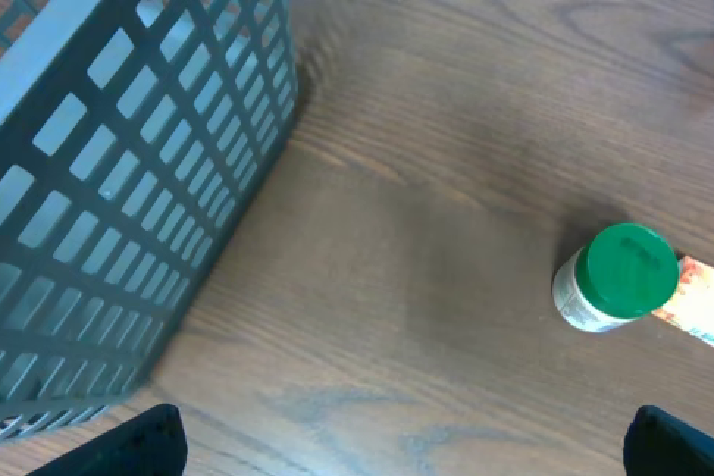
Edge to edge, how wide is the jar located at <614, 284>?
Options: 5.2 inches | 2.4 inches
2.4 inches
Actual length of the jar located at <614, 284>, please.
Options: 3.7 inches | 13.1 inches | 7.0 inches | 2.0 inches
3.7 inches
Depth of the jar located at <614, 284> from the viewer?
Options: 13.0 inches | 27.1 inches
13.0 inches
